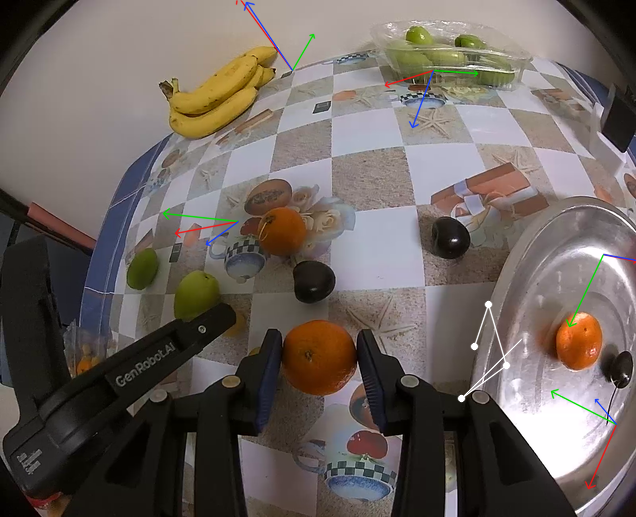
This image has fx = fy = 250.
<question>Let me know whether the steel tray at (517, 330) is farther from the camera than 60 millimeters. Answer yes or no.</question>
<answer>yes</answer>
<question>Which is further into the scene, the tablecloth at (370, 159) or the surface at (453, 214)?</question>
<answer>tablecloth at (370, 159)</answer>
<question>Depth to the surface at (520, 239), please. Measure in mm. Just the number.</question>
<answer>102</answer>
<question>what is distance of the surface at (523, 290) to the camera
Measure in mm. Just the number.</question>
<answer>112</answer>
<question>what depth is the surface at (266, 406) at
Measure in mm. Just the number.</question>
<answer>76</answer>
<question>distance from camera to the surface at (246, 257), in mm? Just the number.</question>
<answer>212</answer>
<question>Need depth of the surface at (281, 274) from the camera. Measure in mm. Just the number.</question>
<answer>193</answer>
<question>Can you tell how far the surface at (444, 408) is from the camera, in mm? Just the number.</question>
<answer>66</answer>
